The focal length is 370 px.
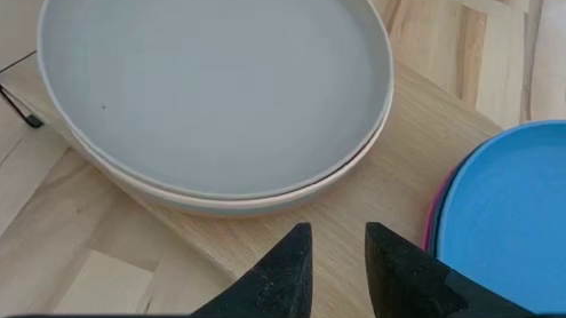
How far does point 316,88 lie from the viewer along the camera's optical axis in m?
0.230

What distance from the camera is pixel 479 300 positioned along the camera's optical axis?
0.194ft

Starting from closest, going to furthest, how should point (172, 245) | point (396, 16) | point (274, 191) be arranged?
point (274, 191) → point (172, 245) → point (396, 16)

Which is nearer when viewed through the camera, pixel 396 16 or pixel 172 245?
pixel 172 245

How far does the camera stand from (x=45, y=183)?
245 mm

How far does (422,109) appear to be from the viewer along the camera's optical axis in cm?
25.3

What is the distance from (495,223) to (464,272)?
37mm

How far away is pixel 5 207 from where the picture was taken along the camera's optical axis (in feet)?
0.773

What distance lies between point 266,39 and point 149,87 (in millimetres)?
79

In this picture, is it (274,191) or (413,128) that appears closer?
(274,191)

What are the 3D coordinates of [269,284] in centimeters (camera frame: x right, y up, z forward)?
(-0.2, -2.3, 6.8)

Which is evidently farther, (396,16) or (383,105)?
(396,16)

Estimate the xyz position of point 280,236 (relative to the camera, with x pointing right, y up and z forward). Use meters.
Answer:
(-0.001, -0.042, 0.202)

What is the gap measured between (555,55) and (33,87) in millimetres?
448

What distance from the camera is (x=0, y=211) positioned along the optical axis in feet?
0.770

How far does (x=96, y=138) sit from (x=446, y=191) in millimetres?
173

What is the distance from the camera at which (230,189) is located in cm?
18.3

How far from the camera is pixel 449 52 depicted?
0.344 m

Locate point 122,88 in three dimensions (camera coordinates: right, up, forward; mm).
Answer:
(-85, 37, 206)

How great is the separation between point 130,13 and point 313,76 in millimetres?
113

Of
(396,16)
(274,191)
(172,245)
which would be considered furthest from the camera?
(396,16)

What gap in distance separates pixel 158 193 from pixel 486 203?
0.169 meters

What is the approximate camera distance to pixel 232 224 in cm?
20.2
